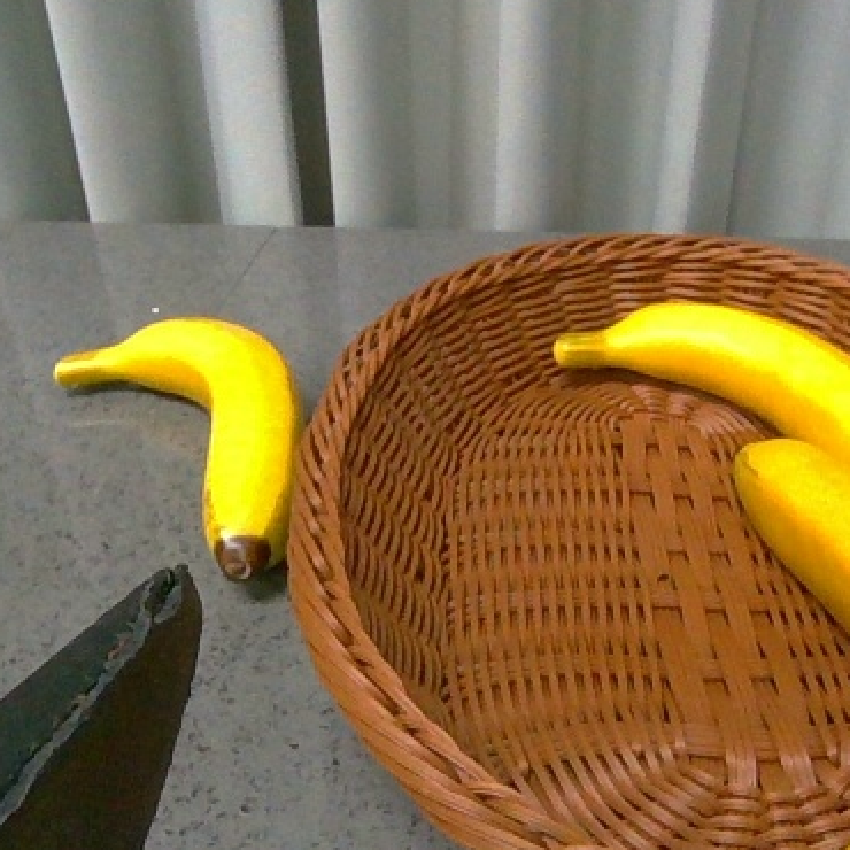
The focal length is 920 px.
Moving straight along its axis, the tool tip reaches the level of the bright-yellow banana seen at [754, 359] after 0.26 m.
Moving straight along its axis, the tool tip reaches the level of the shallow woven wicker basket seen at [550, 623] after 0.14 m.
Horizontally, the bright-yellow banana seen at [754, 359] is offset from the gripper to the right.
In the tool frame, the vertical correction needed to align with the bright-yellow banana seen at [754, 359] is 0.12 m down.
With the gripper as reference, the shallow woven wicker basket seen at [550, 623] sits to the right.
